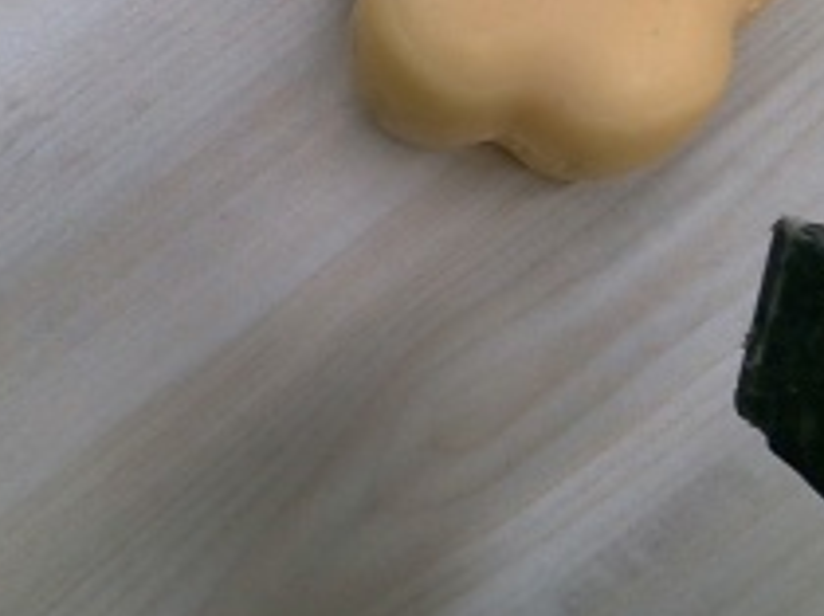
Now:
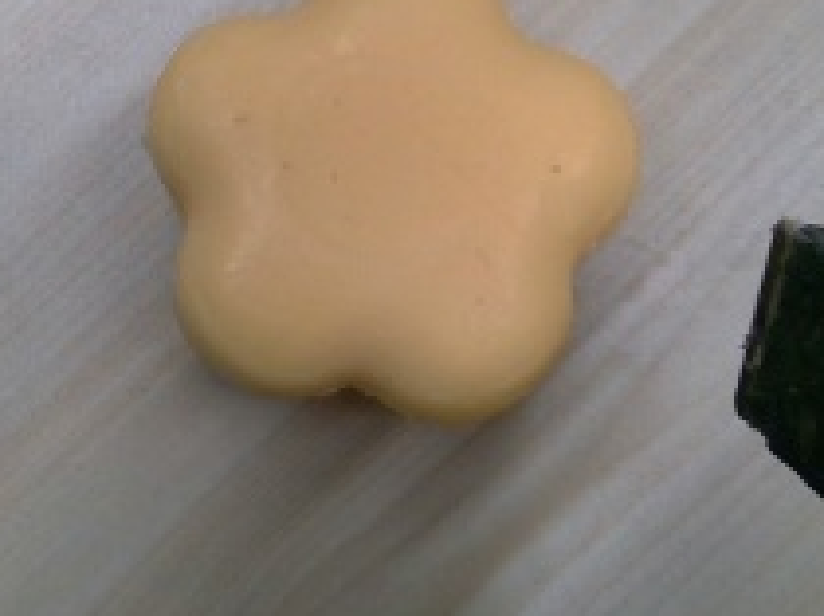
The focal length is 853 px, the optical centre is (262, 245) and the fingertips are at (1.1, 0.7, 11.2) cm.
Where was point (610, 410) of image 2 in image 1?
[725, 207]
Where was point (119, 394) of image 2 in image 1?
[266, 152]
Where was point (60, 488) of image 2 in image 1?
[203, 233]
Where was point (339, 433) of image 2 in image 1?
[477, 201]
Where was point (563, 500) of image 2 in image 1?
[674, 287]
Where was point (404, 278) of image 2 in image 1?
[588, 6]
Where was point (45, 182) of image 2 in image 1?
out of view
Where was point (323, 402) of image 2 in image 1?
[472, 161]
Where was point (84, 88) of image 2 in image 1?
out of view
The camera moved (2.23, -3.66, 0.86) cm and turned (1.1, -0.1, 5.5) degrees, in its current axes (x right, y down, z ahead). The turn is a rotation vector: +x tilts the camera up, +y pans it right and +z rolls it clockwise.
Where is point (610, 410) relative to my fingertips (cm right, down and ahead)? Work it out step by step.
Match in image 1: (725, 207)
Lens distortion: small
With the camera's turn undone = (725, 207) rotated by (-1.1, 0.1, -5.5) degrees = (721, 179)
Disparity in y = 179 − 410 = -231 px
Pixels from centre = 179 − 245 = -66 px
Depth = (focal length × move down − pixels from centre × move ahead) ÷ disparity = (853 × (-3.66) − (-66) × 0.86) ÷ (-231) = (-3121.98 − (-56.76)) ÷ (-231) = -3065.22 ÷ (-231) = 13.3 cm
Right of the camera = (x − centre x) × depth ÷ focal length = (610 − 262) × 13.3 ÷ 853 = 5.4 cm
Down from the camera = (y − centre y) × depth ÷ focal length = (410 − 245) × 13.3 ÷ 853 = 2.6 cm
From the fingertips = (right, down, depth) − fingertips = (5.4, 2.6, 13.3) − (1.1, 0.7, 11.2) = (4.3, 1.9, 2.1) cm
Between the fingers? no
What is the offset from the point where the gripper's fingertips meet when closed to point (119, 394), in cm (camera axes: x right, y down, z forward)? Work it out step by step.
Match in image 1: (266, 152)
Lens distortion: small
With the camera's turn undone = (266, 152) rotated by (-1.1, 0.1, -5.5) degrees = (259, 168)
Disparity in y = 168 − 394 = -226 px
Pixels from centre = 168 − 245 = -77 px
Depth = (focal length × move down − pixels from centre × move ahead) ÷ disparity = (853 × (-3.66) − (-77) × 0.86) ÷ (-226) = (-3121.98 − (-66.22)) ÷ (-226) = -3055.76 ÷ (-226) = 13.5 cm
Right of the camera = (x − centre x) × depth ÷ focal length = (119 − 262) × 13.5 ÷ 853 = -2.3 cm
Down from the camera = (y − centre y) × depth ÷ focal length = (394 − 245) × 13.5 ÷ 853 = 2.4 cm
From the fingertips = (right, down, depth) − fingertips = (-2.3, 2.4, 13.5) − (1.1, 0.7, 11.2) = (-3.4, 1.7, 2.3) cm
Between the fingers? no
